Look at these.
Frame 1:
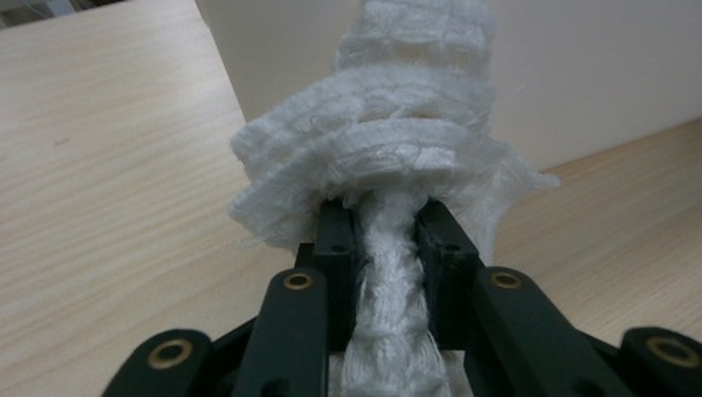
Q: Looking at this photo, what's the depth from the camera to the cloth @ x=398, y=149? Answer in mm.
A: Looking through the camera, the cloth @ x=398, y=149 is about 85 millimeters away.
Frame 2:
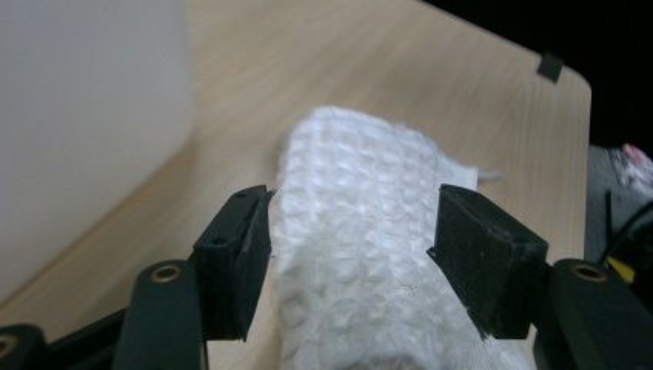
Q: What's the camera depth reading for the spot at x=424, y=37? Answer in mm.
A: From the lens, the spot at x=424, y=37 is about 309 millimeters away.
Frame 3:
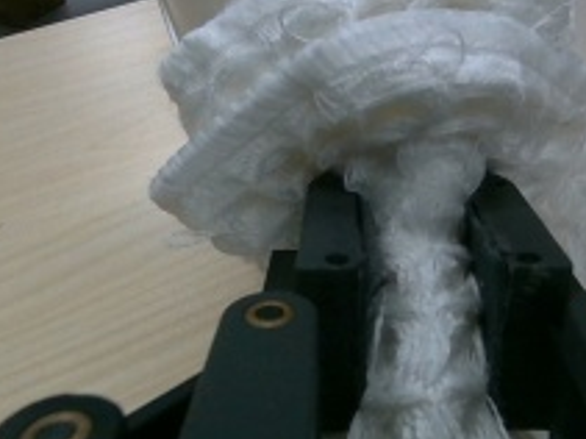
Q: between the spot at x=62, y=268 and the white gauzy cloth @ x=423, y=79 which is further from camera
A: Measured from the camera, the farther of the spot at x=62, y=268 and the white gauzy cloth @ x=423, y=79 is the spot at x=62, y=268.
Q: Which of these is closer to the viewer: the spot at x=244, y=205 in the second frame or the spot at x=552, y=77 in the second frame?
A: Depth-wise, of the spot at x=244, y=205 in the second frame and the spot at x=552, y=77 in the second frame, the nearer is the spot at x=244, y=205 in the second frame.
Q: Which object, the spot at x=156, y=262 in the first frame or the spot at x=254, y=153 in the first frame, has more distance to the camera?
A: As for the spot at x=156, y=262 in the first frame and the spot at x=254, y=153 in the first frame, the farther away is the spot at x=156, y=262 in the first frame.
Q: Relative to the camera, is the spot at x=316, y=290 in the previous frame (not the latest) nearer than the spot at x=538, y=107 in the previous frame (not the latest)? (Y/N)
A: Y
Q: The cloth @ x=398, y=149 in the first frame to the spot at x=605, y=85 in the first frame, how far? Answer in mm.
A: The distance of the cloth @ x=398, y=149 in the first frame from the spot at x=605, y=85 in the first frame is about 129 millimeters.
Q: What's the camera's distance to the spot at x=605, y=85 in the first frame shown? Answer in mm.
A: The estimated depth of the spot at x=605, y=85 in the first frame shown from the camera is 156 millimeters.
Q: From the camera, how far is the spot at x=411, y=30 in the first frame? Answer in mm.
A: The range from the camera to the spot at x=411, y=30 in the first frame is 90 millimeters.
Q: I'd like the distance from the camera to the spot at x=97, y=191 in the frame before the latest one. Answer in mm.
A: The depth of the spot at x=97, y=191 in the frame before the latest one is 146 millimeters.
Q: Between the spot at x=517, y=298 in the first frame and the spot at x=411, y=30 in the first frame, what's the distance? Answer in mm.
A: Straight-line distance, the spot at x=517, y=298 in the first frame to the spot at x=411, y=30 in the first frame: 67 millimeters.
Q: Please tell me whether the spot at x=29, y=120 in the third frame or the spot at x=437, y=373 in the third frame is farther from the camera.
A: Between the spot at x=29, y=120 in the third frame and the spot at x=437, y=373 in the third frame, the object deeper in the scene is the spot at x=29, y=120 in the third frame.
